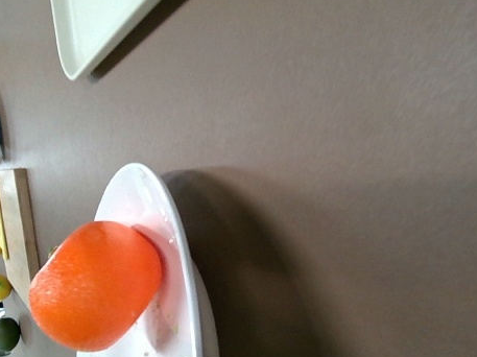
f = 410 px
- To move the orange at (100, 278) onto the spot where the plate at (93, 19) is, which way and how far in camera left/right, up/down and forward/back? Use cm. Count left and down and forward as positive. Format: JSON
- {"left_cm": 3.5, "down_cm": -17.4, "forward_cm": 8.7}
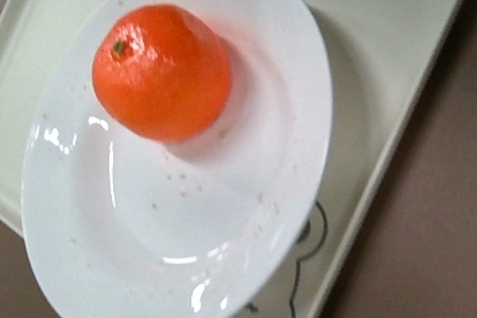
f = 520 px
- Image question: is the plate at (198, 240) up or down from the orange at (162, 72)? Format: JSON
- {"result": "down"}
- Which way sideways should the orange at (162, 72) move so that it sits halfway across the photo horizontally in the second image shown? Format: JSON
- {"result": "right"}
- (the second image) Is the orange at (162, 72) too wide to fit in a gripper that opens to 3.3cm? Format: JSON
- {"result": true}
